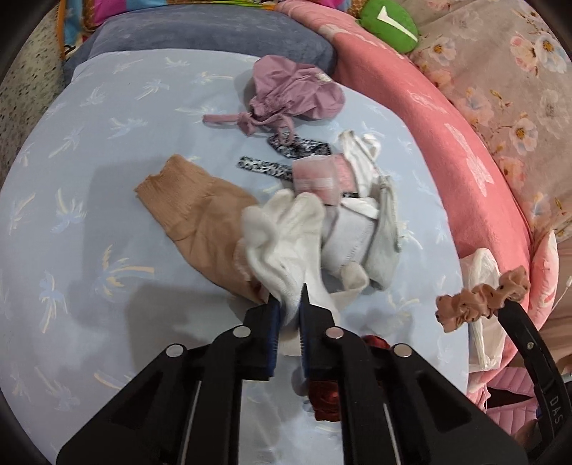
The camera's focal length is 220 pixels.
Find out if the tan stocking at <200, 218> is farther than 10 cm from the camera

Yes

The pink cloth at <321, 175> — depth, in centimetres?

17.8

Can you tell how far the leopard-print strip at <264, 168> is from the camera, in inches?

7.8

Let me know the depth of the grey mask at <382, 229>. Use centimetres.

15.7

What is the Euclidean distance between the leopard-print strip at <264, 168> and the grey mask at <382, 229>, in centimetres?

11.8

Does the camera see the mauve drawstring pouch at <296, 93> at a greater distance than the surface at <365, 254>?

Yes

